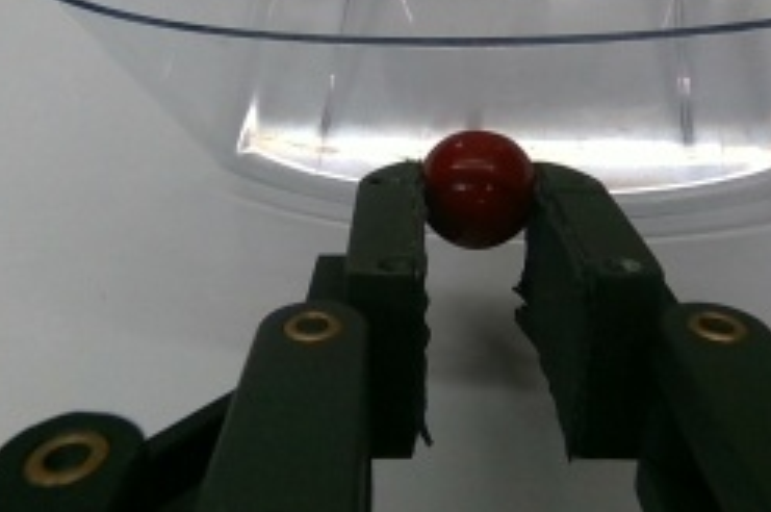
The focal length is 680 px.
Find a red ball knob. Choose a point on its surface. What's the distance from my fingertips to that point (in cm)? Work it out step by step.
Where the fingertips would meet: at (474, 217), depth ≈ 11.2 cm
Red ball knob: at (479, 173), depth ≈ 10.1 cm
Forward = object depth - fingertip depth = 10.1 - 11.2 = -1.1 cm
Right of the fingertips ≈ 0.0 cm
Down from the fingertips ≈ -0.7 cm
Total distance = sqrt(forward^2 + right^2 + down^2) = sqrt((-1.1)^2 + 0.0^2 + (-0.7)^2) = 1.3 cm
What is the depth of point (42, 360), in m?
0.131
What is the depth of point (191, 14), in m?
0.181
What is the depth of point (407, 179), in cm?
10.7
